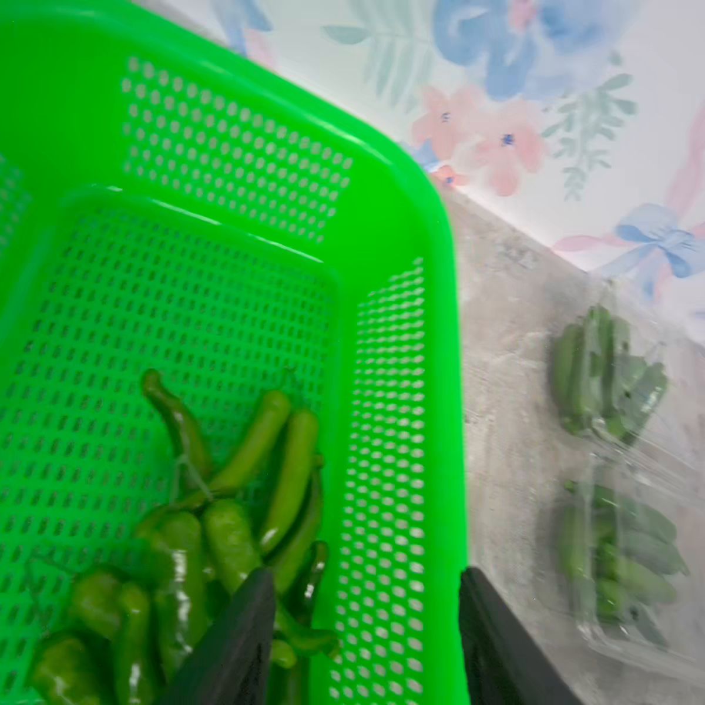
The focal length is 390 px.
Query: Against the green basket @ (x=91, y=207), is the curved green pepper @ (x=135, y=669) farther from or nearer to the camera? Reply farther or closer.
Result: closer
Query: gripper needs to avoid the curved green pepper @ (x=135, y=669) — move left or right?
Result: right
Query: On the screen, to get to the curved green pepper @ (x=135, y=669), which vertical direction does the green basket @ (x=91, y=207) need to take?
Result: down
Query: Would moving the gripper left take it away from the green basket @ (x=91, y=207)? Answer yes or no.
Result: no
